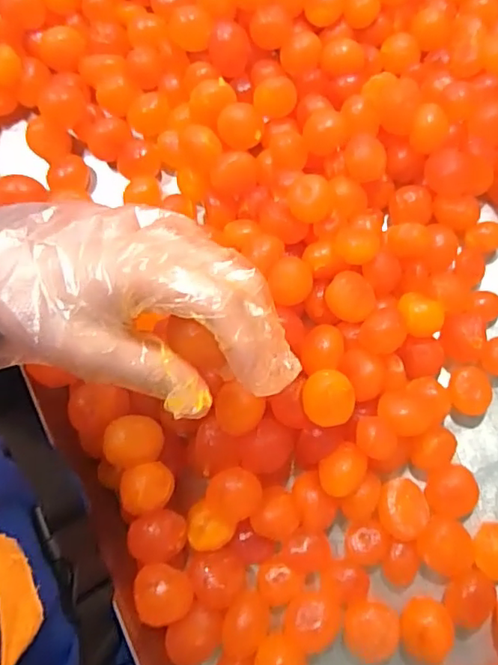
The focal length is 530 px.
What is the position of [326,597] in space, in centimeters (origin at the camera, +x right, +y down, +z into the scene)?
(4.9, 15.3, 32.6)

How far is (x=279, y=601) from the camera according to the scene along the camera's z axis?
33.4 centimetres

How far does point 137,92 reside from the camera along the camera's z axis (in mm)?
395

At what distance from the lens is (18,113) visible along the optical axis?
16.87 inches

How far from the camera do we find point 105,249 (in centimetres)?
22.7

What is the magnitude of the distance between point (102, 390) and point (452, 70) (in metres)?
0.331

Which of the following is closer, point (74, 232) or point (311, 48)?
point (74, 232)

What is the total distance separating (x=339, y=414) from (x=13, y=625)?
16.9 cm

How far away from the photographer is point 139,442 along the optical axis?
1.079ft

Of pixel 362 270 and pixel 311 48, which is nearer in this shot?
pixel 362 270

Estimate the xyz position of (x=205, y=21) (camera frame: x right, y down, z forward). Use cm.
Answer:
(-3.0, -22.9, 37.1)

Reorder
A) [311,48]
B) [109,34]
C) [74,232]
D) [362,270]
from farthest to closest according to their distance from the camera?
[109,34] → [311,48] → [362,270] → [74,232]

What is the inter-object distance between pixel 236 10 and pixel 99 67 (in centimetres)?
11.3

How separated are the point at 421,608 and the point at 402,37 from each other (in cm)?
39.3

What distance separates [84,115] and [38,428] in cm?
22.2

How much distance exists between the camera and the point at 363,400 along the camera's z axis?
32.4cm

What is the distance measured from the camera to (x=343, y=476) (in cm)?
31.5

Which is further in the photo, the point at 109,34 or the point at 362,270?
the point at 109,34

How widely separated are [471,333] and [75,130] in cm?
32.0

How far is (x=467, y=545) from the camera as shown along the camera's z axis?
1.055 ft

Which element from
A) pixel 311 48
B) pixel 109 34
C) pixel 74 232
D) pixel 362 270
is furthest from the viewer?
pixel 109 34

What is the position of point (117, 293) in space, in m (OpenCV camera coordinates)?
(-0.050, -0.017, 0.221)

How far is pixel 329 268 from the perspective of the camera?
33.6cm
